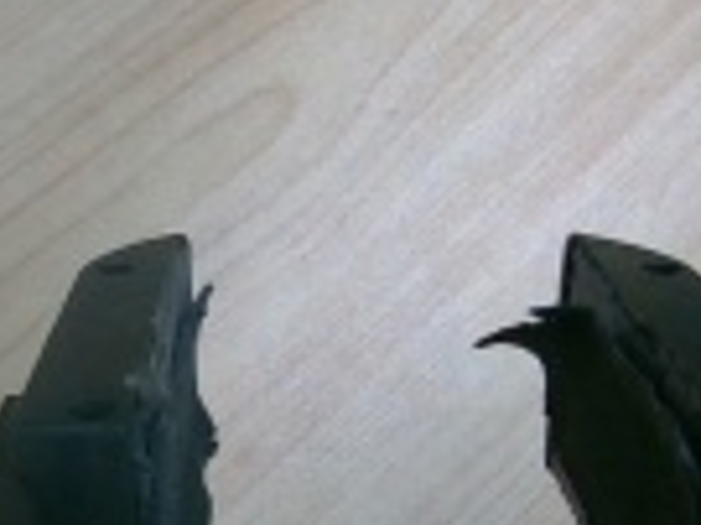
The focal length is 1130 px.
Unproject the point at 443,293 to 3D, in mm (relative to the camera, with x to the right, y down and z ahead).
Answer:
(15, 6, 190)

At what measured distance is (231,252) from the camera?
0.18 m

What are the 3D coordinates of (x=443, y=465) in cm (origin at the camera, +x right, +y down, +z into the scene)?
(1.6, 3.5, 19.0)

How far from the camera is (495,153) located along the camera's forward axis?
193 millimetres

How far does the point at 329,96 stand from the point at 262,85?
1.1 centimetres

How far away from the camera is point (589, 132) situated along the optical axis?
0.20 metres

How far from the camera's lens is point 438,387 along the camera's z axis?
190mm

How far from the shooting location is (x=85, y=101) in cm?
17.0

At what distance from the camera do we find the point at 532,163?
0.642 feet

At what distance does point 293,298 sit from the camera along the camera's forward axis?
0.595 feet

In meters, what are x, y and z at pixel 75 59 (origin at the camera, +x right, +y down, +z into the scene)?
(-0.041, -0.030, 0.170)

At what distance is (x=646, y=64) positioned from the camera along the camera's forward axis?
203 mm

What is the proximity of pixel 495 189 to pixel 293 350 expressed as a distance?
1.75 inches

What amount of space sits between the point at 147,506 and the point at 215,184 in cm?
10.0

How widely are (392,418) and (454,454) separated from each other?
1.3 centimetres

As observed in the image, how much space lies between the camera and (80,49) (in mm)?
170

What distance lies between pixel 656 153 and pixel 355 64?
5.8 cm
